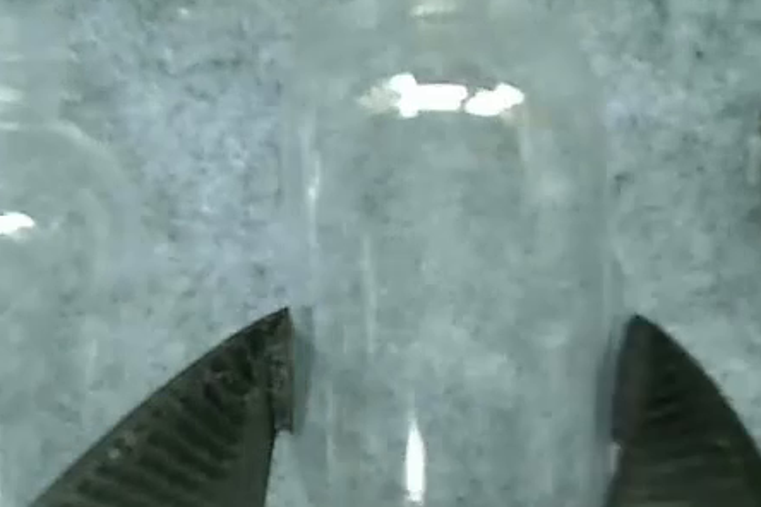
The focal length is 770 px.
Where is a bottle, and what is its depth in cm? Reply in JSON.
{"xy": [446, 141], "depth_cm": 11.9}
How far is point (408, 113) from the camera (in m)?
0.12
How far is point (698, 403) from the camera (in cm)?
9.9
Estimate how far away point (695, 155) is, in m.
0.12
